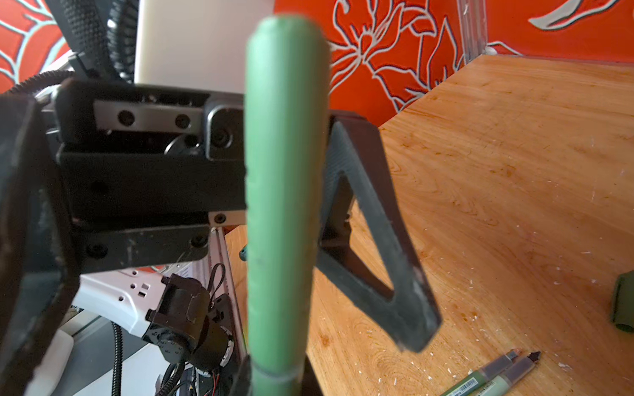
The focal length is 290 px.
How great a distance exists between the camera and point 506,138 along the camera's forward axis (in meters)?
0.515

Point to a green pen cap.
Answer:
(283,179)

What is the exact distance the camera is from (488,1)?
671 millimetres

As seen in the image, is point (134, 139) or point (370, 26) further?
point (370, 26)

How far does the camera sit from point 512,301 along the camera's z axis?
343 millimetres

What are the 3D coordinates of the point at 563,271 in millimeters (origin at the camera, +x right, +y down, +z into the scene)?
(260, 75, 347)

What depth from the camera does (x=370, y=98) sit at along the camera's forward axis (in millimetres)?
720

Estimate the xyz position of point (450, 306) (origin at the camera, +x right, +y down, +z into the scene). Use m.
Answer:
(0.155, 0.121, 0.363)

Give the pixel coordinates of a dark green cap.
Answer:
(627, 300)

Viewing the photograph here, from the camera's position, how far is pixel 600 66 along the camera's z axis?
0.540m

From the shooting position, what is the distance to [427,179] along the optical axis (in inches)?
20.64

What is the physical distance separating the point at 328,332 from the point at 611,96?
0.523 m

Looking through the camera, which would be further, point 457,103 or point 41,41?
point 457,103

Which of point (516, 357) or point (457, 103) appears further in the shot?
point (457, 103)

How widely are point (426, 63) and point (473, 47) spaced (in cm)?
10.9

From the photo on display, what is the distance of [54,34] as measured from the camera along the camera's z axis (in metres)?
0.421

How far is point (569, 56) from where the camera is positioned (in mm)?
608

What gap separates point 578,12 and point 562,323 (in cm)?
50.8

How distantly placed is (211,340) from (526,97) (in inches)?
25.65
